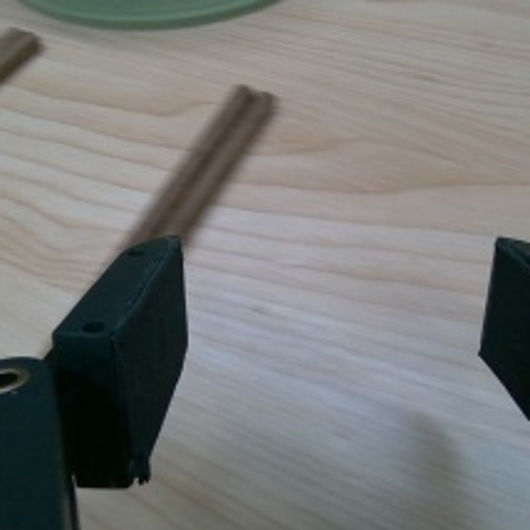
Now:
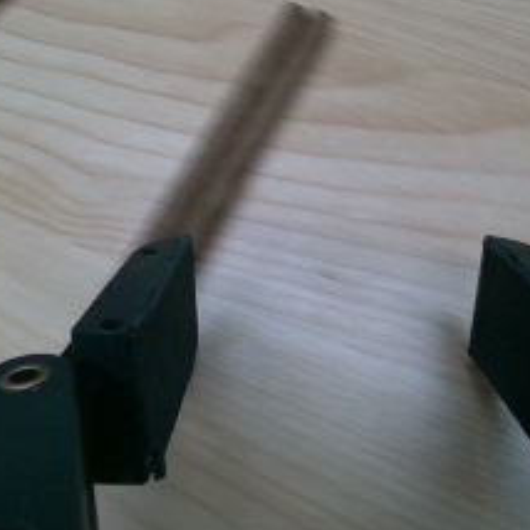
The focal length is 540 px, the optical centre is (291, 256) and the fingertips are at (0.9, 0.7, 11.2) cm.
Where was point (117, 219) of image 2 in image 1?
[83, 262]
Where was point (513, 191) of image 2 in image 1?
[422, 242]
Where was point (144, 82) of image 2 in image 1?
[114, 149]
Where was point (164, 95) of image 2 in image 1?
[131, 160]
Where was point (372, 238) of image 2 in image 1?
[299, 280]
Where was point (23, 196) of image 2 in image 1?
[5, 243]
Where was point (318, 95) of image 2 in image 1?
[260, 161]
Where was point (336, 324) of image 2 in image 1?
[261, 350]
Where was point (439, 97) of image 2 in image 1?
[364, 164]
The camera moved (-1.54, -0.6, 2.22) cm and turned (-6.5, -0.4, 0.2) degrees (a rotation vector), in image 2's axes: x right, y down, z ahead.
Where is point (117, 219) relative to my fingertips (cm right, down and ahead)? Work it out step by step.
Match in image 1: (83, 262)
Lens distortion: small
Corrected for the turn = (83, 262) rotated by (6.5, 0.4, -0.2) degrees = (86, 201)
Parallax in x = 86 − 117 = -31 px
Pixels from centre = 86 − 291 = -205 px
Depth = (focal length × move right − pixels from centre × move ahead) / parallax = (540 × (-1.54) − (-205) × 2.22) / (-31) = (-831.6 − (-455.1)) / (-31) = -376.5 / (-31) = 12.1 cm
Right of the camera = (x − centre x) × depth / focal length = (117 − 291) × 12.1 / 540 = -3.9 cm
Down from the camera = (y − centre y) × depth / focal length = (219 − 256) × 12.1 / 540 = -0.8 cm
From the fingertips = (right, down, depth) − fingertips = (-3.9, -0.8, 12.1) − (0.9, 0.7, 11.2) = (-4.8, -1.5, 0.9) cm
Between the fingers? maybe
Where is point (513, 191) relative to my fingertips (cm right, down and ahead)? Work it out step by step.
Match in image 1: (422, 242)
Lens distortion: small
Corrected for the turn = (422, 242) rotated by (6.5, 0.4, -0.2) degrees = (427, 180)
Parallax in x = 427 − 513 = -86 px
Pixels from centre = 427 − 291 = 136 px
Depth = (focal length × move right − pixels from centre × move ahead) / parallax = (540 × (-1.54) − 136 × 2.22) / (-86) = (-831.6 − 301.92) / (-86) = -1133.52 / (-86) = 13.2 cm
Right of the camera = (x − centre x) × depth / focal length = (513 − 291) × 13.2 / 540 = 5.4 cm
Down from the camera = (y − centre y) × depth / focal length = (191 − 256) × 13.2 / 540 = -1.6 cm
From the fingertips = (right, down, depth) − fingertips = (5.4, -1.6, 13.2) − (0.9, 0.7, 11.2) = (4.5, -2.3, 2.0) cm
Between the fingers? no
